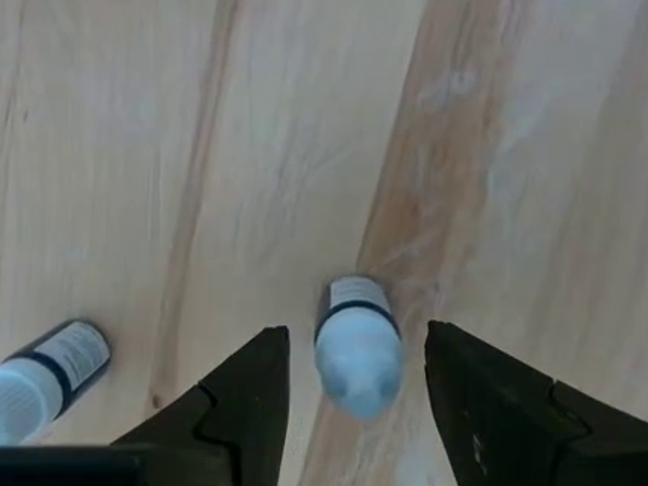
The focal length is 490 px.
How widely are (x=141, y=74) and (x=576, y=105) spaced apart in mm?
101

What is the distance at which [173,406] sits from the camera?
0.220 ft

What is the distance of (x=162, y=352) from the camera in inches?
5.06

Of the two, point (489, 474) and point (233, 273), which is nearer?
point (489, 474)

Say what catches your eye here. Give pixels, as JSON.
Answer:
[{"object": "dark band", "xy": [358, 303]}]

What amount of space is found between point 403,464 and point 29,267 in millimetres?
113

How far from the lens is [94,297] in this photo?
0.127 meters

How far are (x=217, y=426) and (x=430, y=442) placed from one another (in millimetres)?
86

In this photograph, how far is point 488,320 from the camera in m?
0.123

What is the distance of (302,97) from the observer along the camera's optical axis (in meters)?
0.115

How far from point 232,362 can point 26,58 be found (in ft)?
0.301

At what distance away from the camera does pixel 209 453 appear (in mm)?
53

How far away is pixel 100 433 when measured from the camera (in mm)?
135

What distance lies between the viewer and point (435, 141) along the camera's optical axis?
0.115 metres

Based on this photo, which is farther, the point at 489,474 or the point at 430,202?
the point at 430,202

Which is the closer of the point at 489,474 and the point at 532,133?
the point at 489,474

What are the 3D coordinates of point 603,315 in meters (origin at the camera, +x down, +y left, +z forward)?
(0.018, -0.070, 0.123)

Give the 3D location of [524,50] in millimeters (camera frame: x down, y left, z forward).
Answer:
(-43, -45, 111)
